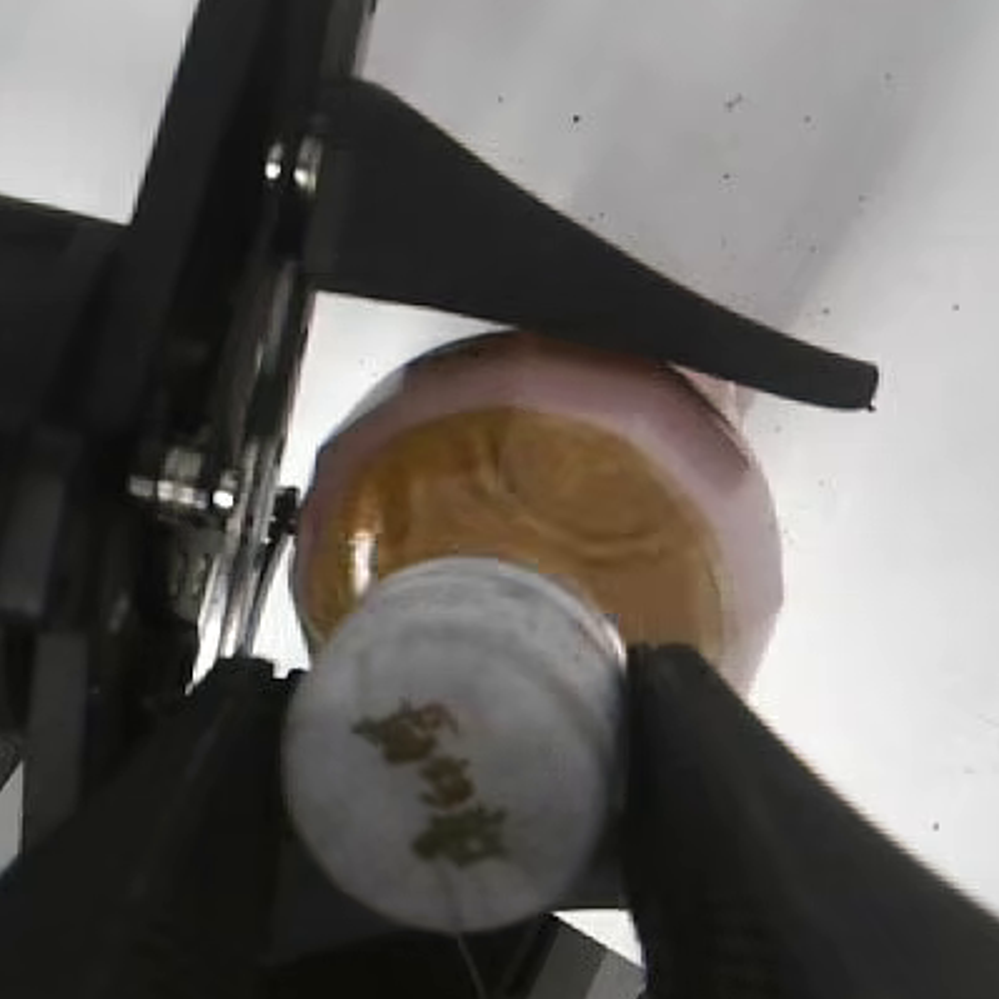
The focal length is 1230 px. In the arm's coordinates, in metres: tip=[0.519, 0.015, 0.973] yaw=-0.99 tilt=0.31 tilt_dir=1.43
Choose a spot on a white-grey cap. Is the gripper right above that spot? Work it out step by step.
White-grey cap: pixel (454, 739)
Spot straight below the gripper: (452, 744)
Error right in the image ≈ 0.005 m
Error up in the image ≈ 0.009 m
Image right, in the arm's axes = (cos(yaw), sin(yaw)) = (cos(-0.99), sin(-0.99)) = (0.549, -0.836)
Image up, in the arm's axes = (-sin(yaw), cos(yaw)) = (0.836, 0.549)
Move = error right * image right + error up * image up = 0.005 * (0.549, -0.836) + 0.009 * (0.836, 0.549) = (0.010, 0.001) m
New position = tip + move = (0.519, 0.015) + (0.010, 0.001) = (0.529, 0.016) m
Distance to move = sqrt(0.010^2 + 0.001^2) = 0.010 m
Lined up (within 0.02 m)? 0.010 < 0.02, so yes
